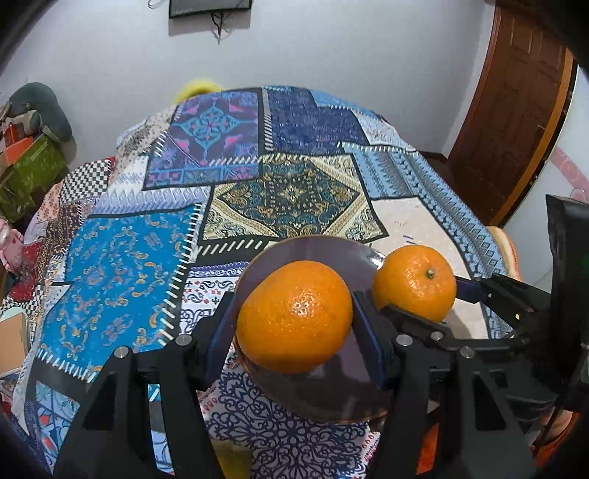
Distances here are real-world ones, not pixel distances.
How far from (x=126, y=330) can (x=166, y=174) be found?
26.1 cm

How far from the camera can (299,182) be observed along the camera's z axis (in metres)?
0.34

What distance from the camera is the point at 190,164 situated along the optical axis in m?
0.34

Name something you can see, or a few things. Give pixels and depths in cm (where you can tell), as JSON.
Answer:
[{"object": "patchwork cover", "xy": [287, 192], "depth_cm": 32.8}, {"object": "little yellow fruit", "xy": [228, 453]}, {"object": "wooden door", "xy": [515, 110]}, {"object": "dark purple plate", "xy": [313, 251], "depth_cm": 24.5}]

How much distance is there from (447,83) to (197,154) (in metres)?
1.99

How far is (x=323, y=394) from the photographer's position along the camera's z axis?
14.4 centimetres

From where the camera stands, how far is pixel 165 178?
12.55 inches

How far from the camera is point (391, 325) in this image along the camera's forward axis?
0.09m

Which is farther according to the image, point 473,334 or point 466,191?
point 466,191

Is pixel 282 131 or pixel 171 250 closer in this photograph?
pixel 171 250

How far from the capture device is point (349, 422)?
0.12 metres

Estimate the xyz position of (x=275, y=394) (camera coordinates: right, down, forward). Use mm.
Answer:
(-14, 109, 130)

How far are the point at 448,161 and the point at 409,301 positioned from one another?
2301mm

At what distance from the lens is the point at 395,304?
140 mm

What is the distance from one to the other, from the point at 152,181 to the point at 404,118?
69.93 inches

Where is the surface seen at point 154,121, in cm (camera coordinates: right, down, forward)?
(-33.1, -27.2, 40.6)

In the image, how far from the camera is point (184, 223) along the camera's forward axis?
277 mm

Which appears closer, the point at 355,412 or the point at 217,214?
the point at 355,412
